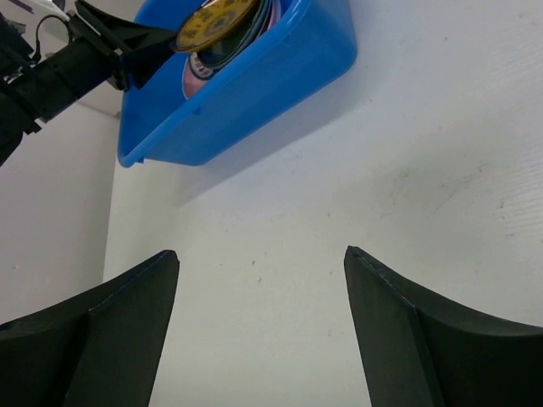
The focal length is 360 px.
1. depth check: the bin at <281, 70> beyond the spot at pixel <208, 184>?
no
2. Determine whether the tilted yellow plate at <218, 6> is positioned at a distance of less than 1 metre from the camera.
yes
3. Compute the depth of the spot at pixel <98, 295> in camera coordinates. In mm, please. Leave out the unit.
94
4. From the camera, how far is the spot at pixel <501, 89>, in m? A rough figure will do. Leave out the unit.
0.29
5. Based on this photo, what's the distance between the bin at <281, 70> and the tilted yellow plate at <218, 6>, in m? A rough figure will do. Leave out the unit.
0.21
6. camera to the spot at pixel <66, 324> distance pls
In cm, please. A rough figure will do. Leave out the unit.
7
